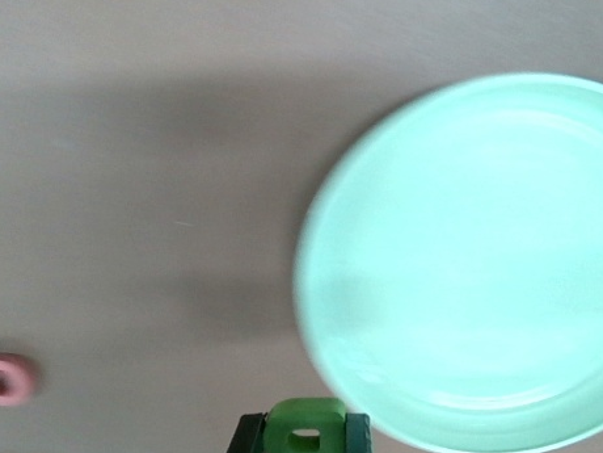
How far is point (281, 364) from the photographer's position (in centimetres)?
28.5

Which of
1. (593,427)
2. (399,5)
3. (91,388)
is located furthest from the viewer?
(91,388)

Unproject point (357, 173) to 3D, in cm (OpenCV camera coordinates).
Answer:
(2.6, -2.4, 23.1)

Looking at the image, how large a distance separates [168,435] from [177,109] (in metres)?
0.193

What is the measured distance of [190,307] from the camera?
0.917 ft

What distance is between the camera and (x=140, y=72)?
0.245 meters

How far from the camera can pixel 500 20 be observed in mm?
222

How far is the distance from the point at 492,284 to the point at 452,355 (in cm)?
4.5

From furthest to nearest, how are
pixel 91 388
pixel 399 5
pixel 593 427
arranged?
pixel 91 388
pixel 593 427
pixel 399 5

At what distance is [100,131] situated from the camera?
25.5 centimetres

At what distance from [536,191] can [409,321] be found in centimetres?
9.2

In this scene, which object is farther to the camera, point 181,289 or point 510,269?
point 181,289

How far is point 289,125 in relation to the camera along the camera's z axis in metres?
0.245

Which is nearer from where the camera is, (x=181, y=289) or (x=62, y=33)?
(x=62, y=33)

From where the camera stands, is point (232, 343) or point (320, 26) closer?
point (320, 26)

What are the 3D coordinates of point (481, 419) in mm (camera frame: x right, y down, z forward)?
(99, 106, 267)

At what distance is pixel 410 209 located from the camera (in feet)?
0.816

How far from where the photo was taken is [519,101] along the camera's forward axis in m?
0.222

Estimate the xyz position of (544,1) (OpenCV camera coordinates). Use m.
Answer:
(0.106, -0.097, 0.218)

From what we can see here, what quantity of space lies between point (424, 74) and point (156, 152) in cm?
13.3

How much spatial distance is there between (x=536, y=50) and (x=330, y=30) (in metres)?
0.093

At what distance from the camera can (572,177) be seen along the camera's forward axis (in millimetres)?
237

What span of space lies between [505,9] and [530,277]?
12.8 cm
